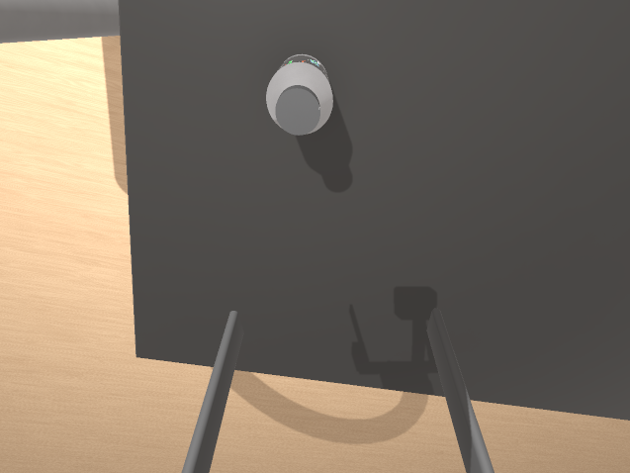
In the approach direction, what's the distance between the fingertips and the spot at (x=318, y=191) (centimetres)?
Something like 25.5 cm.
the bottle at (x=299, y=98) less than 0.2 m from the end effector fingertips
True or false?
true
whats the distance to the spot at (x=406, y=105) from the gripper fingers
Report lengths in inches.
Approximately 10.9 in.
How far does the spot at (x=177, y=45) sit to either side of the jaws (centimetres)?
Best guess: 14.2 cm left.
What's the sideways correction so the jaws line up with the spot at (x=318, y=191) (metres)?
Something like 0.015 m left.
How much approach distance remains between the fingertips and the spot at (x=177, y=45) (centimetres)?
Approximately 26.1 cm.
